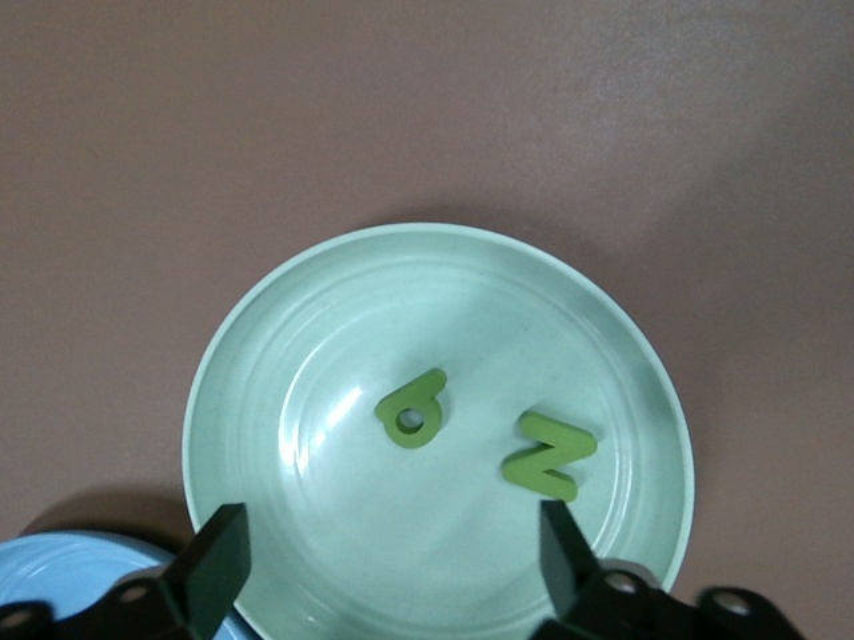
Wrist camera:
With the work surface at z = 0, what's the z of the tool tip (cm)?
6.1
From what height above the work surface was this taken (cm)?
21.2
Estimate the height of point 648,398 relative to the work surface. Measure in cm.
2.0
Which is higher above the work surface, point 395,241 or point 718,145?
point 395,241
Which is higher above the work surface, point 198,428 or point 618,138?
point 198,428
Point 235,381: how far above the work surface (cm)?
1.5
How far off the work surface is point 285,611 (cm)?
2.1
